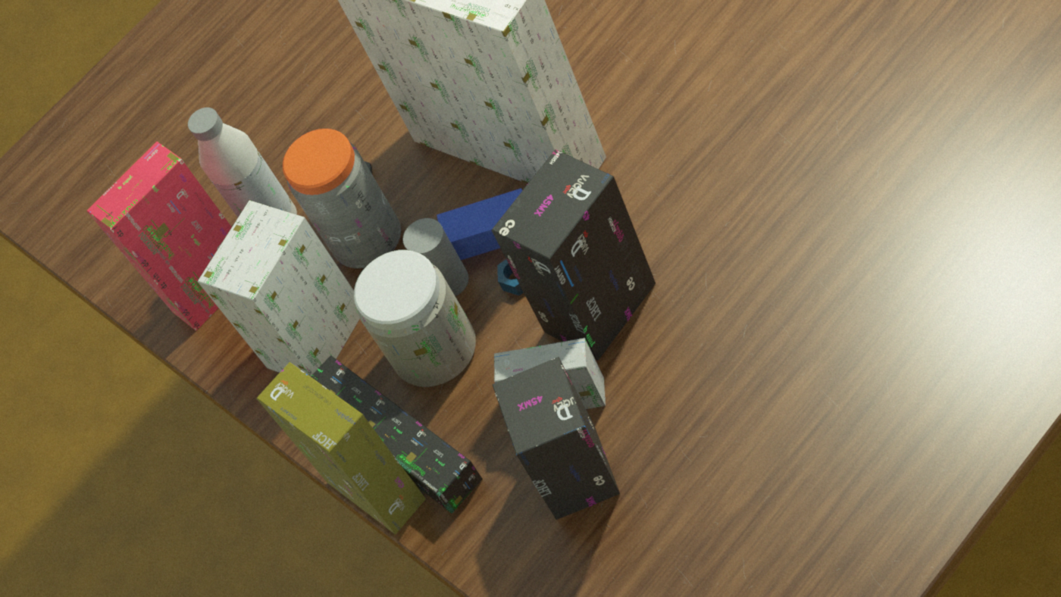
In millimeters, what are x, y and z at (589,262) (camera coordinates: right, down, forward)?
(51, -31, 1498)

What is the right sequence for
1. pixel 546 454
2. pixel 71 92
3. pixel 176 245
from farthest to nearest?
pixel 71 92 → pixel 176 245 → pixel 546 454

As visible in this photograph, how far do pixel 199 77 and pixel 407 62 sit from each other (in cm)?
37.8

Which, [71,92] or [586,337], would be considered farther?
[71,92]

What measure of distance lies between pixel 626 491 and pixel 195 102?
27.77 inches

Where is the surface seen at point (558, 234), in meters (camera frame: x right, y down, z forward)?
(0.023, -0.054, 1.453)

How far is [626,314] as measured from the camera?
5.220ft

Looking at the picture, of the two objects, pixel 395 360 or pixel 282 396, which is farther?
pixel 395 360

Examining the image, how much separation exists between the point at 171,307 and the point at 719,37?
61.2 centimetres

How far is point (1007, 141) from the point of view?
1592 millimetres

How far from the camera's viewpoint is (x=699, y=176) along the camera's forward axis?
1.664 metres

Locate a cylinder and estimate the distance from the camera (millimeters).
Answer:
[437, 251], 1608 millimeters

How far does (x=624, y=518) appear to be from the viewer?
1496 mm

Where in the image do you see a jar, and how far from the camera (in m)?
(341, 198), 1.615 m

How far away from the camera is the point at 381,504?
4.946ft

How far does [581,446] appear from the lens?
1427mm

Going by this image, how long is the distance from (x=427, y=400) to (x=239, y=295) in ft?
0.678

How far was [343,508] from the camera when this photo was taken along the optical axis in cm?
261.2

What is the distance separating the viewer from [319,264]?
5.239ft
